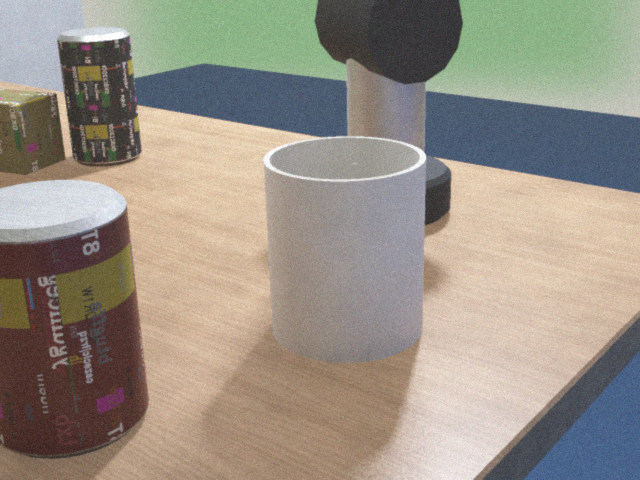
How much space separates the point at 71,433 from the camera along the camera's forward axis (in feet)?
1.247

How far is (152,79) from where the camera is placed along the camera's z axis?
6.297 metres

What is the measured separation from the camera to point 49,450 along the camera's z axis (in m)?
0.381

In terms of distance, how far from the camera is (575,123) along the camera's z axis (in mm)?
4764

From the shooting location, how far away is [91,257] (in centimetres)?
36.1

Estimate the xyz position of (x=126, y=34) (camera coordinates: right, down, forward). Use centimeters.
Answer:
(-18.0, -19.1, 80.3)

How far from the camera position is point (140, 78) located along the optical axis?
20.819 ft

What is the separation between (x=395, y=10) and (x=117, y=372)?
32.8cm

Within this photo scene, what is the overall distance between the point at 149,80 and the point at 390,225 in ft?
19.917

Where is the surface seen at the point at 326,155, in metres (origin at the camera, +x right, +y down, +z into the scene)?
(0.004, -0.049, 0.505)

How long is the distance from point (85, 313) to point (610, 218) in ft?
1.425

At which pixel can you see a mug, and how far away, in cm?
(346, 246), 43.7 cm

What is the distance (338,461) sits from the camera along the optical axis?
1.248ft

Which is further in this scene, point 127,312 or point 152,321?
point 152,321

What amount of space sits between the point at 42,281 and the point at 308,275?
144mm

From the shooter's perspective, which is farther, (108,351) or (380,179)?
(380,179)

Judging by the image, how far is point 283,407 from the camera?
1.386ft

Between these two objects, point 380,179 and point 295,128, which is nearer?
point 380,179
